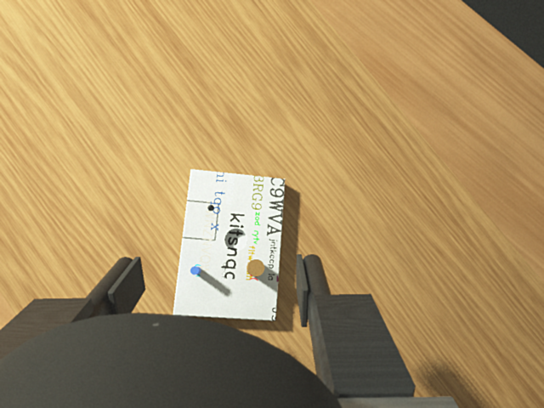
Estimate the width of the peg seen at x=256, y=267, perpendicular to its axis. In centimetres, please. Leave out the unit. 1.0
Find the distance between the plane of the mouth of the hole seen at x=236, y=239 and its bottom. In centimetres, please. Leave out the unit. 0.5
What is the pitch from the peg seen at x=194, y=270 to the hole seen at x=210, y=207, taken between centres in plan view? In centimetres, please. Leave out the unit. 3.8
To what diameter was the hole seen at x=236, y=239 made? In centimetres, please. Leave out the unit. 1.4
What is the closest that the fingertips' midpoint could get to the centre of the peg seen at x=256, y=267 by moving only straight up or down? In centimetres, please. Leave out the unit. 1.9
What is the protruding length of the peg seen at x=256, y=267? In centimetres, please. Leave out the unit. 1.2
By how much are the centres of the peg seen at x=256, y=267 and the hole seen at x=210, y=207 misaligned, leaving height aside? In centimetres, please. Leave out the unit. 4.5
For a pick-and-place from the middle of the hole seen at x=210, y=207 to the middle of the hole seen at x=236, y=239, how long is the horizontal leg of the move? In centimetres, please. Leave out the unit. 2.5
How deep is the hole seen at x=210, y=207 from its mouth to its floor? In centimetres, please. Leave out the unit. 0.7
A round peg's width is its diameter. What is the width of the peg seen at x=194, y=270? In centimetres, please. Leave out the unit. 0.5
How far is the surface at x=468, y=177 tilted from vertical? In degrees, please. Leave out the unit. 90
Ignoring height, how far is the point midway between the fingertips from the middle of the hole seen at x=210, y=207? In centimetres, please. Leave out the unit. 3.8
